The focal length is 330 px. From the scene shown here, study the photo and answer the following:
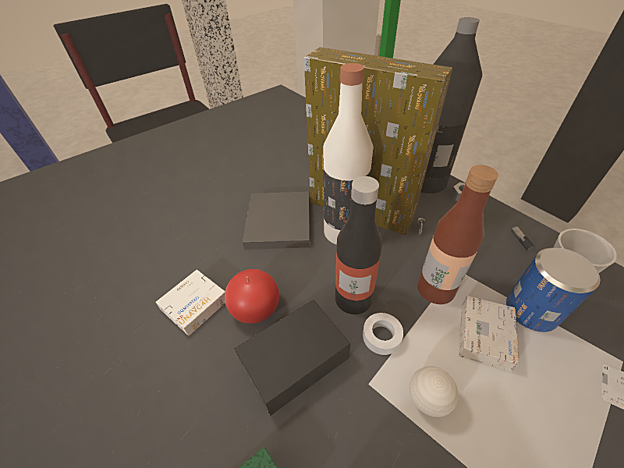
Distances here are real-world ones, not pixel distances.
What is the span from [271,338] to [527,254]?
0.47 metres

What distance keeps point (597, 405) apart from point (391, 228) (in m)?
0.38

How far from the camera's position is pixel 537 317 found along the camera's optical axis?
18.40 inches

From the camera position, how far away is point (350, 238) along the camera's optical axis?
0.41 m

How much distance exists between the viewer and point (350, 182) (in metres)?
0.52

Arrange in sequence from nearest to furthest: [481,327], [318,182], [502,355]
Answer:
[502,355] < [481,327] < [318,182]

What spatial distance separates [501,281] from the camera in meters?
0.56

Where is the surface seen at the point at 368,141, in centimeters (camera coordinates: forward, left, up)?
(49.0, -8.3, 13.5)

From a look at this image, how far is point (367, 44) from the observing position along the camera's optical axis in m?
1.97

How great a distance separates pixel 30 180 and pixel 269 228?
622 mm

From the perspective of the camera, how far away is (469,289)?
0.55 meters

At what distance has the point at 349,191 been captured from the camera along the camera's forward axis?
52.7 centimetres

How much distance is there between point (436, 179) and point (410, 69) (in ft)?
0.94

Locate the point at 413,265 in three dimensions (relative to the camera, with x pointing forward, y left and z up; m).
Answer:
(0.583, -0.177, -0.055)

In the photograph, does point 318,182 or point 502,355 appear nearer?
point 502,355

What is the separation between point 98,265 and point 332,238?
0.43m

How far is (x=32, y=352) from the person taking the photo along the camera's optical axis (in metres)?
0.49

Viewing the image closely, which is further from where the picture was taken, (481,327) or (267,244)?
(267,244)

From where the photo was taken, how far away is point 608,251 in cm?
50.0

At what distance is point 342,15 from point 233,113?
1165 mm

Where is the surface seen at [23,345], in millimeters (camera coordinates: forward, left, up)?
(503, 433, -168)

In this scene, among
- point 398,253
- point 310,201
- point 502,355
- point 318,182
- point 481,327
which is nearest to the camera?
point 502,355
